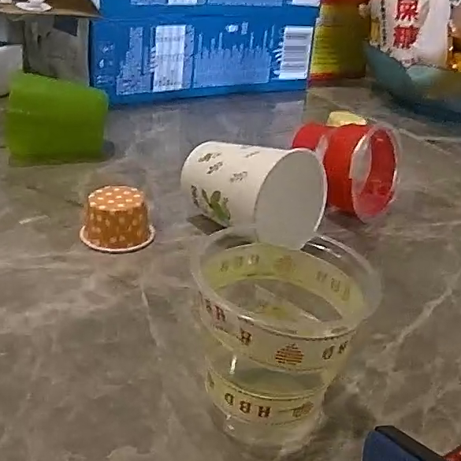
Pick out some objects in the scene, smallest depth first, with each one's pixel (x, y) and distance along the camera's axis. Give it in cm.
- clear plastic cup: [289, 390]; 22.6 cm
- white paper cup: [278, 195]; 35.1 cm
- orange polka-dot baking cup: [116, 218]; 36.7 cm
- red cup: [360, 161]; 39.6 cm
- green cup: [48, 120]; 47.8 cm

